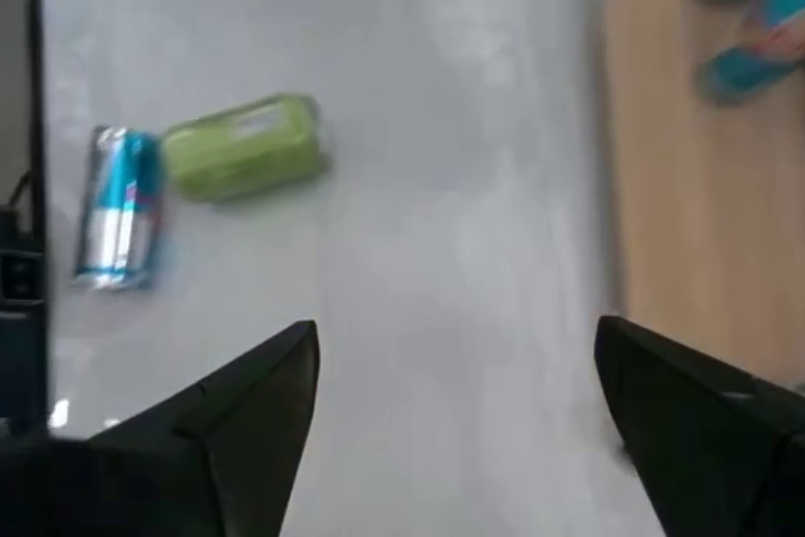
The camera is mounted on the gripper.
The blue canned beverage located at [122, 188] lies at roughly 39 cm from the camera.
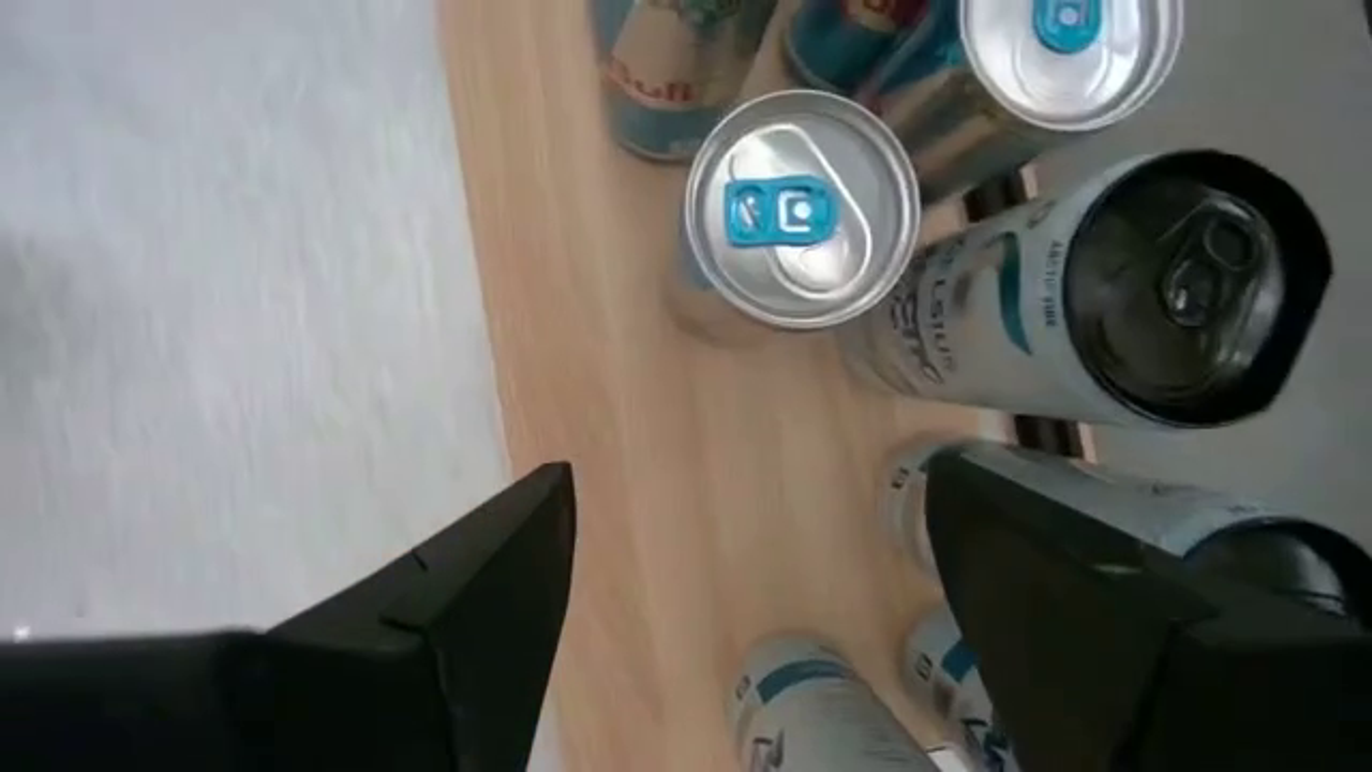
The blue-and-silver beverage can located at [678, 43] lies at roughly 18 cm from the camera.
